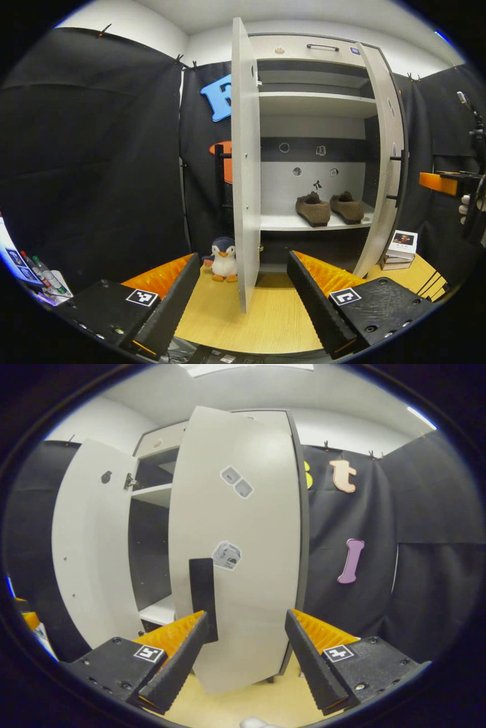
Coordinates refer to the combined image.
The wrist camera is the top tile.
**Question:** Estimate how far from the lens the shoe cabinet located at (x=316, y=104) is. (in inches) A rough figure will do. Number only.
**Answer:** 20

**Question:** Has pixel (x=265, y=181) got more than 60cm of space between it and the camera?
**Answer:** yes

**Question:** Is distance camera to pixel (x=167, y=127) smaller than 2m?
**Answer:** yes

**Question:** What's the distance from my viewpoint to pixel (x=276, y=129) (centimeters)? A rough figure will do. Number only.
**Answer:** 71

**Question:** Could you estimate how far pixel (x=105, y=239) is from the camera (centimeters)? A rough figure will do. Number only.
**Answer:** 58

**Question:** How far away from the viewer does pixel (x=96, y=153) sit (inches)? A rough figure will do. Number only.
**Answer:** 21

